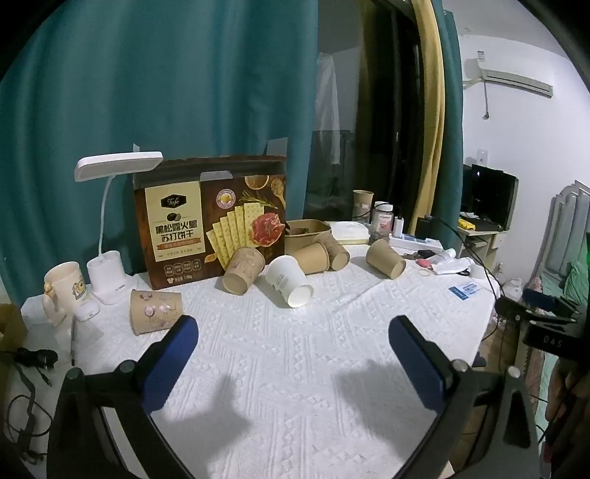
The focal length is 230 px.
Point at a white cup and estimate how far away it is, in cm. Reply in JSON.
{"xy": [285, 275], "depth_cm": 40.2}
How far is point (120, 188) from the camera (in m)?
0.40
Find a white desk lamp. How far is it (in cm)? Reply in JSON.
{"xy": [111, 285], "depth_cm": 36.9}
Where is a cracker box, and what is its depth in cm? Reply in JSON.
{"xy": [199, 210], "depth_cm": 41.5}
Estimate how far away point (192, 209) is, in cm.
40.6
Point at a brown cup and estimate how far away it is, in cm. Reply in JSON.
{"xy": [246, 263], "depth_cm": 43.7}
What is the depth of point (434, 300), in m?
0.42
